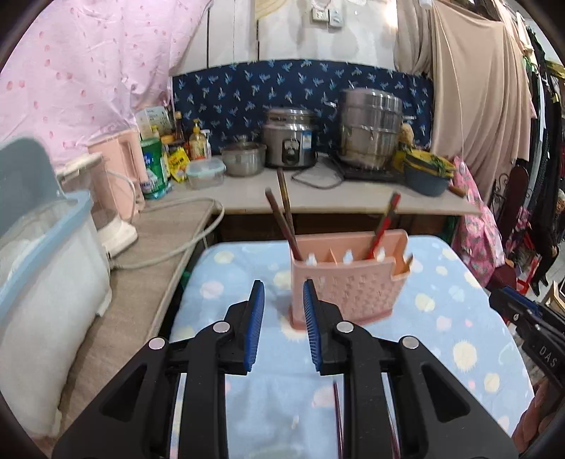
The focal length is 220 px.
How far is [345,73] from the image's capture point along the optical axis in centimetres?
86.5

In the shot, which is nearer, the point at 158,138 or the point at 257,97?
the point at 158,138

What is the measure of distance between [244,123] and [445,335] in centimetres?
118.5

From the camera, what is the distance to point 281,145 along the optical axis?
0.824 m

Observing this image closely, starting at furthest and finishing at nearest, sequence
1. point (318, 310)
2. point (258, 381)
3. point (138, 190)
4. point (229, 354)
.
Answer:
point (138, 190) > point (258, 381) > point (318, 310) > point (229, 354)

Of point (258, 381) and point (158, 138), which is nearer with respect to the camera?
point (258, 381)

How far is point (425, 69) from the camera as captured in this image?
790mm

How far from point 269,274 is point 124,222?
39.1cm

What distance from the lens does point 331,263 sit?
0.257 metres

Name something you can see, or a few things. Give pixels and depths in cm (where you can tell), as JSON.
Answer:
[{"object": "side table", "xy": [141, 282], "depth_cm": 32.6}, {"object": "blue dotted cloth", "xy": [458, 317], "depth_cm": 30.2}, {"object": "plastic bin", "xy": [42, 264]}, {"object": "rice cooker", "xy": [290, 141], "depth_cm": 81.0}, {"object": "pink slotted utensil holder", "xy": [348, 285], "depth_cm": 27.6}, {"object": "counter", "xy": [352, 200], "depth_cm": 66.4}]

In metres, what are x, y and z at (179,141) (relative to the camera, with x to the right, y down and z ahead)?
(-0.456, -0.384, 0.824)

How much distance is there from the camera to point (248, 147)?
80.0 cm

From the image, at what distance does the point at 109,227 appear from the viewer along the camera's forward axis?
38.4 centimetres

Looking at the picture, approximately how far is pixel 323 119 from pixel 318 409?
116.1cm

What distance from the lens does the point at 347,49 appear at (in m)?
0.873

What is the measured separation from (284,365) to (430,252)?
467 mm

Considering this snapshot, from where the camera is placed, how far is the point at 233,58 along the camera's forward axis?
0.894 m

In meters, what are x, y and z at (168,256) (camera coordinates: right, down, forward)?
(-0.227, 0.054, 0.384)
